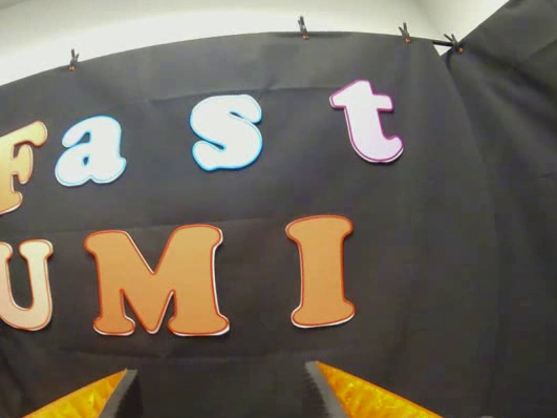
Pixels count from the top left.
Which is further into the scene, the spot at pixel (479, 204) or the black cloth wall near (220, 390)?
Comparing the black cloth wall near (220, 390) and the spot at pixel (479, 204), the more distant object is the spot at pixel (479, 204).
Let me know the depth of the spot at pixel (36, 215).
In camera coordinates, the spot at pixel (36, 215) has a depth of 80.8cm.
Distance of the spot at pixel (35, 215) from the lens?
The spot at pixel (35, 215) appears at a camera distance of 80.7cm.
